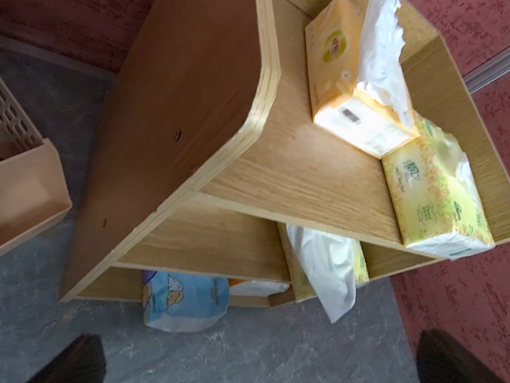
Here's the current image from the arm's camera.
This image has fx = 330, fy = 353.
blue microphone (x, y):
blue microphone not found
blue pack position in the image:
(x=183, y=300)
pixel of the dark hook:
not in the image
